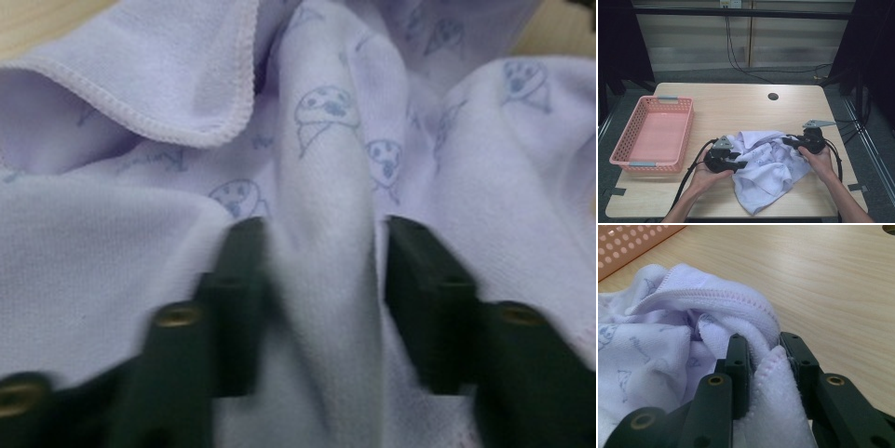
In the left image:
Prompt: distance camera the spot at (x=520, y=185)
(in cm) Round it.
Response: About 13 centimeters.

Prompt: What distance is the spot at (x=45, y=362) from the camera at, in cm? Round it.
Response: About 10 centimeters.

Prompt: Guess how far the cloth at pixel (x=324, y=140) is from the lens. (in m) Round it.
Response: About 0.10 meters.

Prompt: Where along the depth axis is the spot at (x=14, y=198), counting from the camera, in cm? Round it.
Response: About 9 centimeters.

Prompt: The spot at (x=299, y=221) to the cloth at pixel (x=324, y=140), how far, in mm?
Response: About 22 millimeters.

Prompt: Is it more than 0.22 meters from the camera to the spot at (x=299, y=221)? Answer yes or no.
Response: No.

